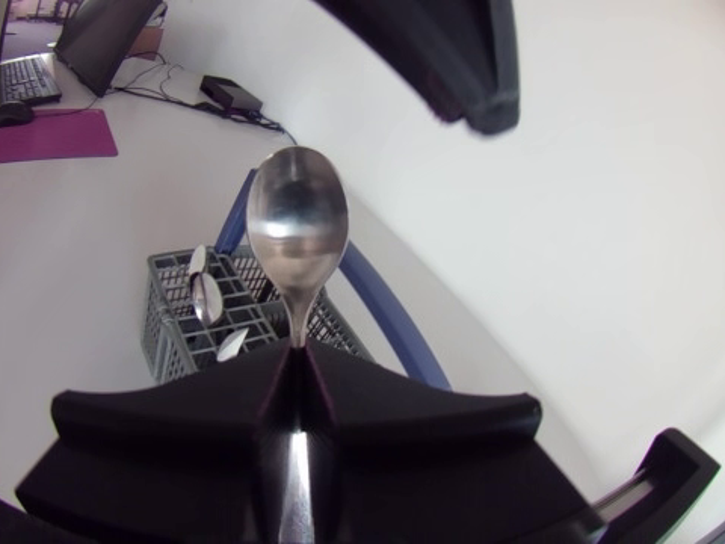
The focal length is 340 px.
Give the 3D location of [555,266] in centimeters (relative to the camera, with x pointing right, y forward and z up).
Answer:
(39.4, 62.0, 0.6)

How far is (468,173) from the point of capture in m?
0.694

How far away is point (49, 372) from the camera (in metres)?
0.205

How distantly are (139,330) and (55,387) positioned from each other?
116 millimetres

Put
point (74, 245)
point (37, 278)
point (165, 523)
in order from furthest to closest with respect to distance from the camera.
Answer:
point (74, 245) > point (37, 278) > point (165, 523)

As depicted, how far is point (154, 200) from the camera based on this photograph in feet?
1.499

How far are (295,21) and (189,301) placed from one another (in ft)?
3.435

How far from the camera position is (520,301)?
2.215 feet

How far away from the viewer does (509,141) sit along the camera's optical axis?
24.73 inches

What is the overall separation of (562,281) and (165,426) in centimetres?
72.4

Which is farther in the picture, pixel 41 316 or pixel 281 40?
pixel 281 40

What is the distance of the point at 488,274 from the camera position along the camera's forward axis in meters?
0.709

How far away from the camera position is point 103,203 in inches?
15.27

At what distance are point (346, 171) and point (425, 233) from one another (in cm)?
27.2

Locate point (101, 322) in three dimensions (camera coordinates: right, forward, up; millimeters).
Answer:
(-264, 277, -57)

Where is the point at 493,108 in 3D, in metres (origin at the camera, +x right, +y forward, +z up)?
(0.030, 0.066, 0.035)

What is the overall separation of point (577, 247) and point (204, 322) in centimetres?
65.8

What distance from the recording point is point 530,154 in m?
0.609

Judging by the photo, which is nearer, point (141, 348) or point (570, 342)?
point (141, 348)

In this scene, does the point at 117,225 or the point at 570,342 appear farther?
the point at 570,342

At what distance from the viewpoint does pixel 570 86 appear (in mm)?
522

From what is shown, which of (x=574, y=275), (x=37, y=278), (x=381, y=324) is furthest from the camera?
(x=574, y=275)

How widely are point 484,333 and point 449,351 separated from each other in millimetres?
162
